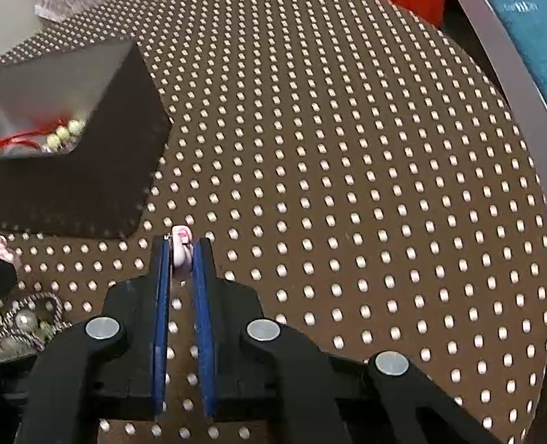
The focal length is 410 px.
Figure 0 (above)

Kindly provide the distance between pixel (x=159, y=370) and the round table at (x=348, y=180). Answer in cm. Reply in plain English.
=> It comes to 15.8 cm.
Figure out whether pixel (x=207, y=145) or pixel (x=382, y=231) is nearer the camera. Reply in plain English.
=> Going with pixel (x=382, y=231).
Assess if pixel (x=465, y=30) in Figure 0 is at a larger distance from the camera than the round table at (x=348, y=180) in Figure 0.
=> yes
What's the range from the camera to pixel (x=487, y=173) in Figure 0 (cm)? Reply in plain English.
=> Looks like 19.5 cm.
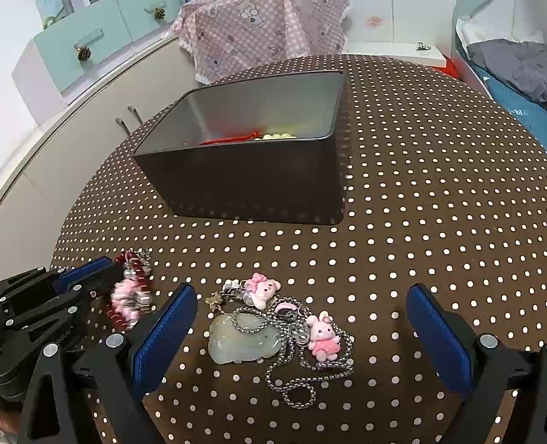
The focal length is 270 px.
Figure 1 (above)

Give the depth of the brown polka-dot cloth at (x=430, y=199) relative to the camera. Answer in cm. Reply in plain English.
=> Roughly 15.9 cm from the viewpoint.
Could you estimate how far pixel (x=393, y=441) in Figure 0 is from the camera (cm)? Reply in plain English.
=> Pixel (x=393, y=441) in Figure 0 sits about 6.0 cm away.
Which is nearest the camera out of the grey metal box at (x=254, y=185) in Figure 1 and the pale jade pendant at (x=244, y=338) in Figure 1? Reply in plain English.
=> That's the pale jade pendant.
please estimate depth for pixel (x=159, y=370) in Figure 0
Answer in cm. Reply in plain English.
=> It's roughly 7.3 cm from the lens.
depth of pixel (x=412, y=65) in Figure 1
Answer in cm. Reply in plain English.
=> 28.5 cm from the camera.
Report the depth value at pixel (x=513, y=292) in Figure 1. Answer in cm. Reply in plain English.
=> Somewhere near 10.3 cm.
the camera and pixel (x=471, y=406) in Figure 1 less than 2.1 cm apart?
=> no
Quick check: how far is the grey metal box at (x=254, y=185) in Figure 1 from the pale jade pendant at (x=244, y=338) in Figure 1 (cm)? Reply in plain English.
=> Straight line: 8.6 cm.
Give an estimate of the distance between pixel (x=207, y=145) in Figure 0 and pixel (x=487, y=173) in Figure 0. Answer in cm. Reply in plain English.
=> Somewhere around 16.0 cm.
